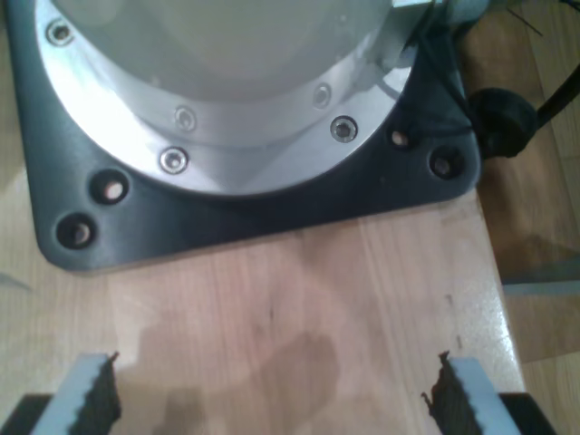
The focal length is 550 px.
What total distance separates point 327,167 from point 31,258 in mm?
99

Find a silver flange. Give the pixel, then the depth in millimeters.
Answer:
[217,118], 150 millimeters

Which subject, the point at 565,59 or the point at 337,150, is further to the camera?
the point at 565,59

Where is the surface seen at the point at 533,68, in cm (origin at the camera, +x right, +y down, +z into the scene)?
(44.3, -28.0, 102.1)

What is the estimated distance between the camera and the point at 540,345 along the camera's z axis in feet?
3.014

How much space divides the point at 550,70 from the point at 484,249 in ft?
3.188

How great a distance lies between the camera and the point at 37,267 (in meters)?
0.179

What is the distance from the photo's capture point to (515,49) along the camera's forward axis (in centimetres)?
102.2

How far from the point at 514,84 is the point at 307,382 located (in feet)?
3.199

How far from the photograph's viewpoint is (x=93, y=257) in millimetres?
176

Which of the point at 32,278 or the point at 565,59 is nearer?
the point at 32,278

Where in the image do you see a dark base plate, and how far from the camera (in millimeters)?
(271, 217), 182 millimeters

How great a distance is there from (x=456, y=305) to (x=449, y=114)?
0.213 feet

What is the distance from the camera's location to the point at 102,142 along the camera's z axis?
170mm

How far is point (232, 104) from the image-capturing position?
0.463 feet

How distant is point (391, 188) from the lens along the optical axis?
186mm

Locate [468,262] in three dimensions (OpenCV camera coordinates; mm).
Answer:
(60, 14, 188)

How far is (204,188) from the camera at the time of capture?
6.73 inches
